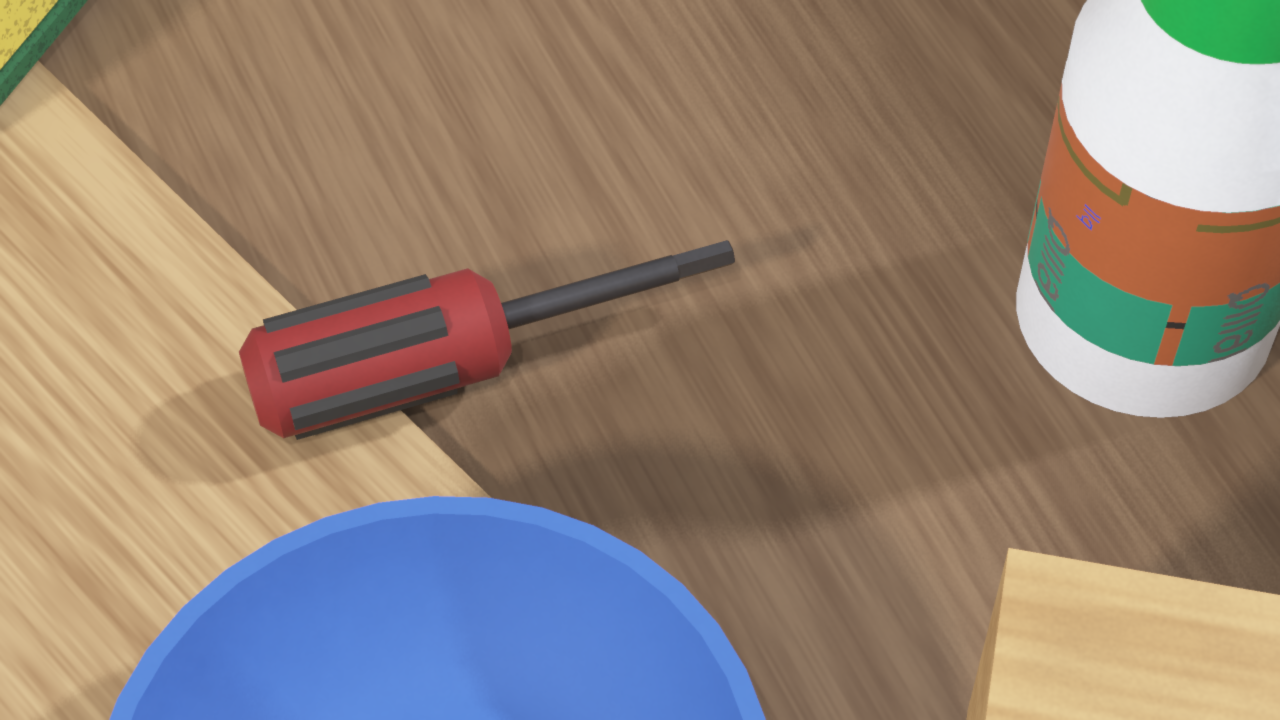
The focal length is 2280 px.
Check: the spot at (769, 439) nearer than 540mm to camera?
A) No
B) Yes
B)
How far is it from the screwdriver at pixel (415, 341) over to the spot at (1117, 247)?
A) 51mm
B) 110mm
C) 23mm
B)
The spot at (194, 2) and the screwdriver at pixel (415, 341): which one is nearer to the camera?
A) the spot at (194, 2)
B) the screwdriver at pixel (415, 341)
B)
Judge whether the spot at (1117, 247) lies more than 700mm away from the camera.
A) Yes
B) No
B)
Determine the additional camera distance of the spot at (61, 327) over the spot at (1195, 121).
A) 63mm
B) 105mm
A)
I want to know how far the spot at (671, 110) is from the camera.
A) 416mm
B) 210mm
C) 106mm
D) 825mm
A)
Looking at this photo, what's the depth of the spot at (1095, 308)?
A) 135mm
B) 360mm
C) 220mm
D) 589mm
B)
